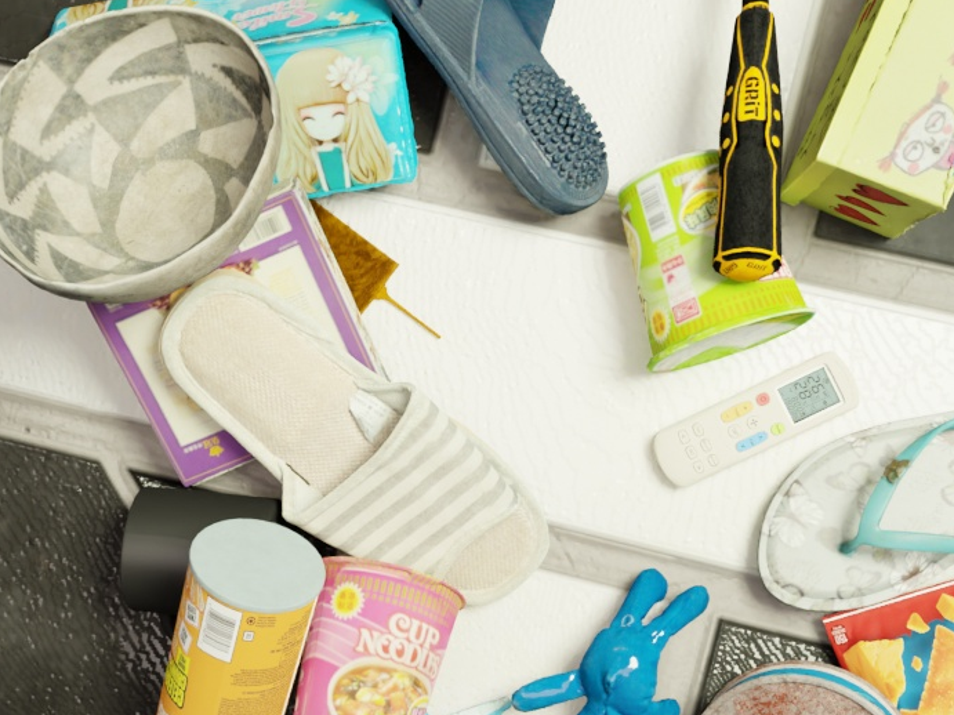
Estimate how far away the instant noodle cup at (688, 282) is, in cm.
74.0
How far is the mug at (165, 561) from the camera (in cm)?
79.6
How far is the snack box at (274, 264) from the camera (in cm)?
77.5
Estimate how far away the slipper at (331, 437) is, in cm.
75.2
